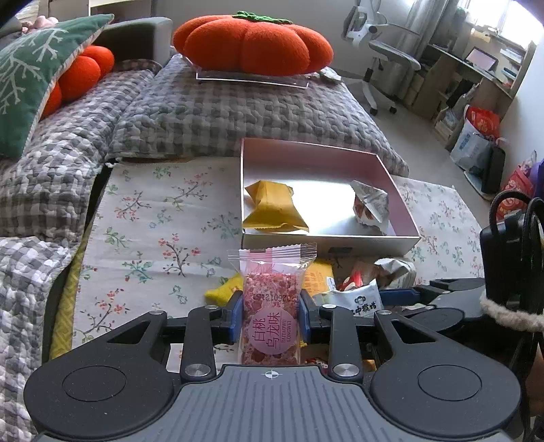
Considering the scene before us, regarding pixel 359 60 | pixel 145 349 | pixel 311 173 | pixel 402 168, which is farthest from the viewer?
pixel 359 60

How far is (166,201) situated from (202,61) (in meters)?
0.306

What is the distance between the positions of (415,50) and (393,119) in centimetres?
83.1

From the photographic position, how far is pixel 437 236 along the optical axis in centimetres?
40.7

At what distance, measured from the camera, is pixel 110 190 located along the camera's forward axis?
0.324m

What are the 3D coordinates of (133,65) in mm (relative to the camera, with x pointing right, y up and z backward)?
(-392, 478, -516)

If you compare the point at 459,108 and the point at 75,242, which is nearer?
the point at 75,242

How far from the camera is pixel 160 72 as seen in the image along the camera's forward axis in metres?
0.503

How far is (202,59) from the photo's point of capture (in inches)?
15.82

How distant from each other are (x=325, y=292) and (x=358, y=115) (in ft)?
1.369

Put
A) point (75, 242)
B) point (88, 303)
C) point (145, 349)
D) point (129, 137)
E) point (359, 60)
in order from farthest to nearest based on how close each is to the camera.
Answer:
point (359, 60), point (129, 137), point (75, 242), point (88, 303), point (145, 349)

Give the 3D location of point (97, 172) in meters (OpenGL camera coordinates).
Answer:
(-0.273, 0.098, -0.320)

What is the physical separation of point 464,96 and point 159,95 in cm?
193.1

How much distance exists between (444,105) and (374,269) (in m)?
2.204

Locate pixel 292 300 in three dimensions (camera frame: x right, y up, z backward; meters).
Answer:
(0.010, -0.034, -0.128)

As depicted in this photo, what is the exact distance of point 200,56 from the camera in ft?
1.297

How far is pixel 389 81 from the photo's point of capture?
1807 mm

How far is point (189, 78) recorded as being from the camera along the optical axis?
1.493 feet

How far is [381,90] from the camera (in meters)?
1.931

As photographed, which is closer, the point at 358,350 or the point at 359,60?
the point at 358,350

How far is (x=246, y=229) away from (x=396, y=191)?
0.262m

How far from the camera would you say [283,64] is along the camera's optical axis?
411mm

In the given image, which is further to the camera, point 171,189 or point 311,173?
point 311,173
